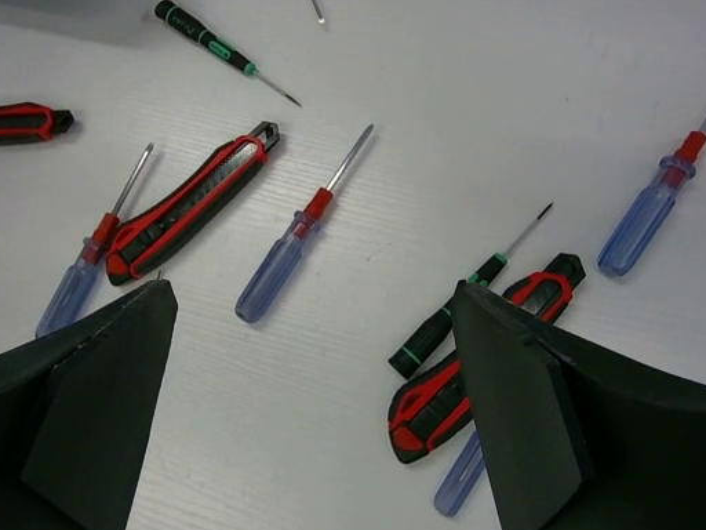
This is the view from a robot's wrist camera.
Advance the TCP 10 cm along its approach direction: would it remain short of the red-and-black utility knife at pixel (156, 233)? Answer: yes
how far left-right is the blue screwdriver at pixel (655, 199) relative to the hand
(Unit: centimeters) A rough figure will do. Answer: 21 right
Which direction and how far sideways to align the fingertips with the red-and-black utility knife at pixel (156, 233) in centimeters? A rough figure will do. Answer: 11 left
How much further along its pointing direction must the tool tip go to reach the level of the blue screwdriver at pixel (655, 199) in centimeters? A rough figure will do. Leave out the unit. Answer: 14
